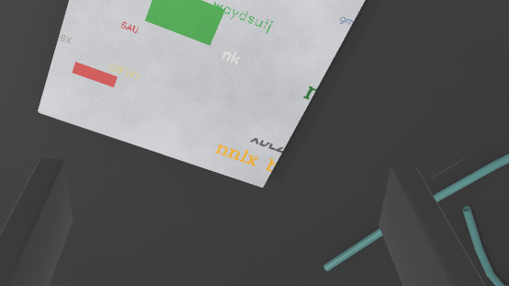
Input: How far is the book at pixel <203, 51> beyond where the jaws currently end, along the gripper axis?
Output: 6.4in
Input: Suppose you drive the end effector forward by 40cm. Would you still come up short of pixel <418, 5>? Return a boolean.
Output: false
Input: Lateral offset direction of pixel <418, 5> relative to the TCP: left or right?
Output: right
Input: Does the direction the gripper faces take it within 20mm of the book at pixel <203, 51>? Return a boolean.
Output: false
